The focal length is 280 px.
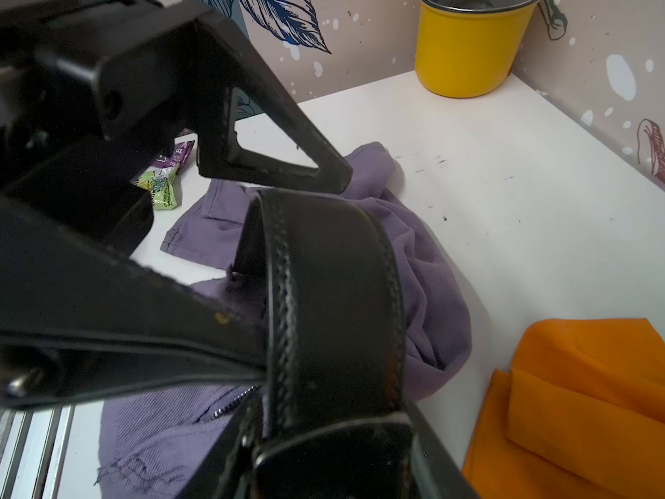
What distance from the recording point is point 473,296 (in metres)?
0.303

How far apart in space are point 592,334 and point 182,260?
17.80 inches

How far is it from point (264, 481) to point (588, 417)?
263mm

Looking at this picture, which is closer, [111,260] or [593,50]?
[111,260]

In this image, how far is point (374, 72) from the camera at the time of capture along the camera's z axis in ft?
1.933

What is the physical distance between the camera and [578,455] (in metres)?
0.204

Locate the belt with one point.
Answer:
(332, 302)

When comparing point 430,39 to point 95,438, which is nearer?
point 95,438

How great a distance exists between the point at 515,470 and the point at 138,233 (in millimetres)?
288

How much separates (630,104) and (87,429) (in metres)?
0.751

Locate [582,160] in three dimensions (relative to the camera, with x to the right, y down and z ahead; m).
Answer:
(0.339, -0.112, 0.384)

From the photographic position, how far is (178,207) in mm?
410

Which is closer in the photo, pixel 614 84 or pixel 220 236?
pixel 220 236

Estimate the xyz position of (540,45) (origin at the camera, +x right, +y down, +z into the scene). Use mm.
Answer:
(361, -329, 487)

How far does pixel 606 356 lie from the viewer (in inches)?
9.93

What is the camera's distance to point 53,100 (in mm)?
73

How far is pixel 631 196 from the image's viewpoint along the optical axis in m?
0.347

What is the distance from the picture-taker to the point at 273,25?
0.478 metres
